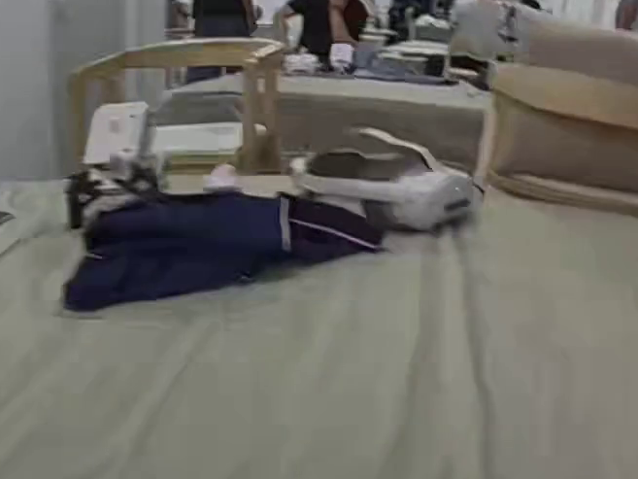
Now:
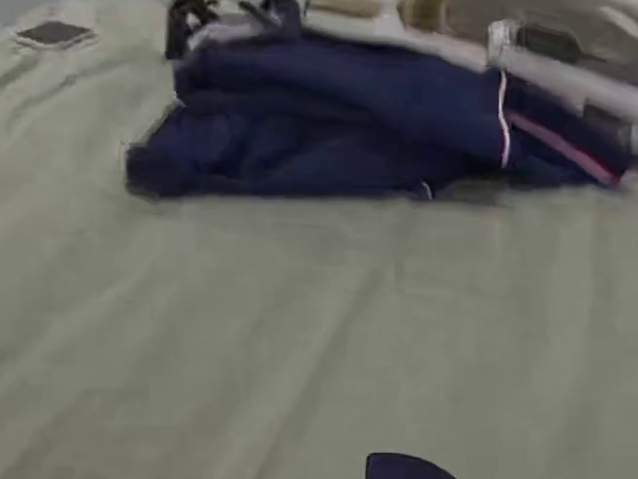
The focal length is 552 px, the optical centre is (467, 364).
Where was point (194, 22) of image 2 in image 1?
[86, 198]
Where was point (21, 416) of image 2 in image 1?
[29, 420]
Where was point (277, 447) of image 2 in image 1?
[166, 408]
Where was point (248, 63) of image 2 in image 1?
[127, 222]
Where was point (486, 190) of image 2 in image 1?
[283, 270]
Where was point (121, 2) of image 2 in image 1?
[25, 186]
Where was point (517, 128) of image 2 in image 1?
[303, 229]
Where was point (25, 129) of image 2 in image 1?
out of view
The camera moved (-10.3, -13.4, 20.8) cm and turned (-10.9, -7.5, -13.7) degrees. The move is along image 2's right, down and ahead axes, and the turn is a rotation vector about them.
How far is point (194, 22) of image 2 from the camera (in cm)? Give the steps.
Same point in image 1: (86, 198)
Lens distortion: too large to triangulate
Depth by eye ≈ 51.1 cm
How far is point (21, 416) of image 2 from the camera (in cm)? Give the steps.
Same point in image 1: (29, 420)
Lens distortion: too large to triangulate
Depth by eye ≈ 20.4 cm
